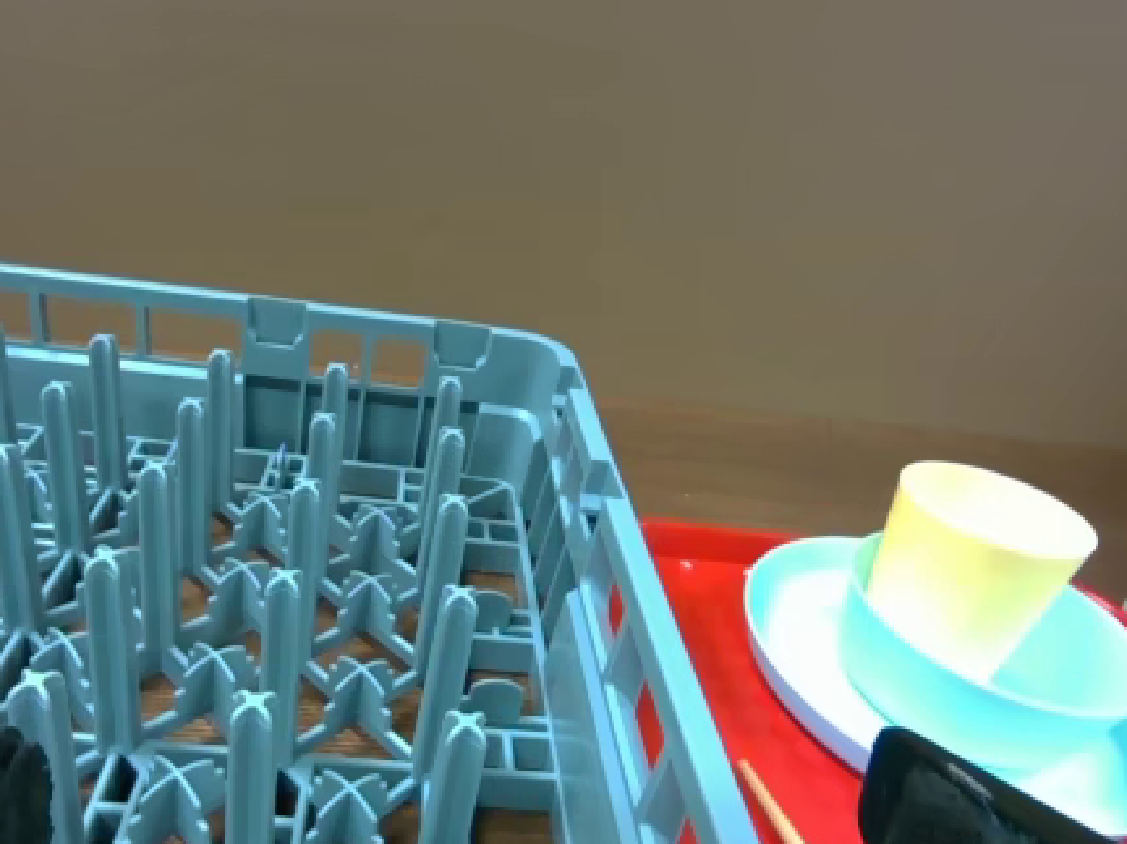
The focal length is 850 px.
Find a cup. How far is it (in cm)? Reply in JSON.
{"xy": [987, 547], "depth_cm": 33.0}
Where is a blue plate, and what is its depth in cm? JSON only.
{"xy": [1125, 785], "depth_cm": 32.7}
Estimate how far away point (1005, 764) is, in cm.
33.7
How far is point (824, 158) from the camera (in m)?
0.56
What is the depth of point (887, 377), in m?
0.65
